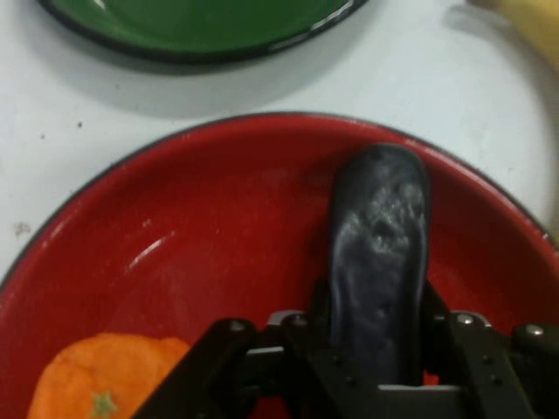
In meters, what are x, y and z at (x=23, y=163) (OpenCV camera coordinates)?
(-0.131, -0.023, 0.272)

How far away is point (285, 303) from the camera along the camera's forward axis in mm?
235

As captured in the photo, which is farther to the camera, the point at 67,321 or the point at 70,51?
the point at 70,51

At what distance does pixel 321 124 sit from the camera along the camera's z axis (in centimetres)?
21.8

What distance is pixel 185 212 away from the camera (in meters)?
0.245

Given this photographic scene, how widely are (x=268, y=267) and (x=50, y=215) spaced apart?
0.112 meters

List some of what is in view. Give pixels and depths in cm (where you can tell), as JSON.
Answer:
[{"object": "eggplant", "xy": [376, 262]}, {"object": "green plate", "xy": [201, 25], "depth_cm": 29.0}]

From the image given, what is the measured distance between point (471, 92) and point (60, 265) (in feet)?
0.705

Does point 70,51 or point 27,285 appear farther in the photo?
point 70,51

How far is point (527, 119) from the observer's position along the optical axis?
270mm

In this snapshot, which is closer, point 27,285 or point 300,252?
point 27,285

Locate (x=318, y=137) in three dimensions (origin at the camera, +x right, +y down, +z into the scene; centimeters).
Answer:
(1.6, -3.0, 22.1)

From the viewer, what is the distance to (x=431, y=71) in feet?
0.927

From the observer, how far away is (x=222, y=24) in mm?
290

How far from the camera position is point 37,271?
0.208 meters

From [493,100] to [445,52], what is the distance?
38mm

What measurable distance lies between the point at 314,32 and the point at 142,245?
13.2 cm

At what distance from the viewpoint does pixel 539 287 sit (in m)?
0.207
